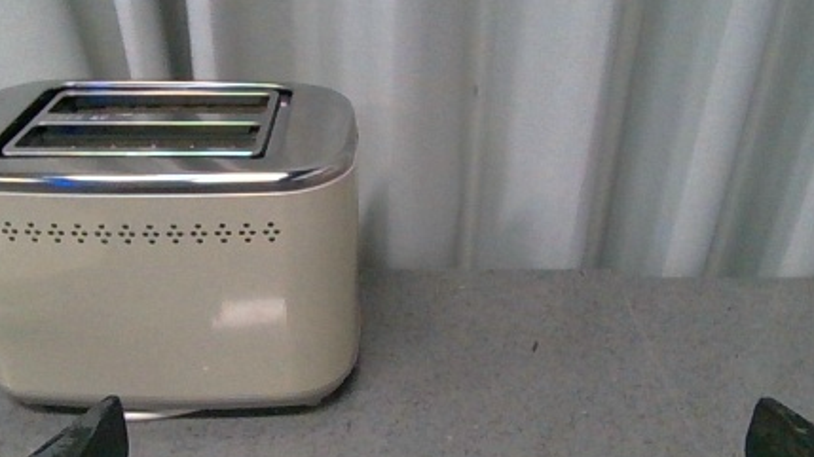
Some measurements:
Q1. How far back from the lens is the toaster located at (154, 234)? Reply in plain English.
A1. The estimated depth of the toaster located at (154, 234) from the camera is 42.0 centimeters.

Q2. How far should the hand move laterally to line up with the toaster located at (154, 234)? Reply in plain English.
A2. Lining my fingers up with the toaster located at (154, 234) takes a sideways move of 12.3 centimeters to the left.

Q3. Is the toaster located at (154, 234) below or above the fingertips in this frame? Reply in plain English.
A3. The toaster located at (154, 234) appears above the fingertips in the frame.

